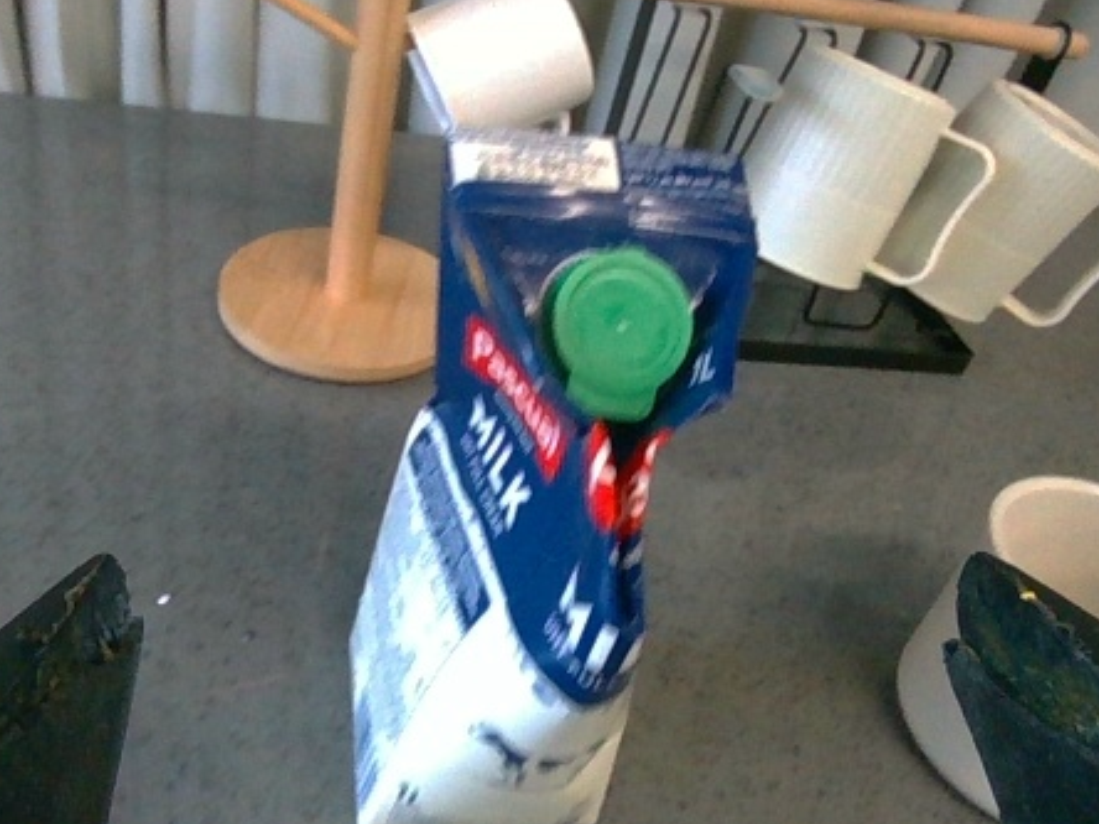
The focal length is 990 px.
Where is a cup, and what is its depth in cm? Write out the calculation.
Position in the image: (847, 142)
Edge pixels: (808, 279), (911, 84)
Size in the image = √((911 − 808)² + (279 − 84)²) = 221 px
Real size ≈ 9.7 cm
Distance from the camera = focal length × real size ÷ size in the image = 990 × 9.7 ÷ 221 = 43.5 cm
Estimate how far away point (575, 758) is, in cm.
23.8
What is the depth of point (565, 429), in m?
0.215
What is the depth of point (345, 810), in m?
0.296
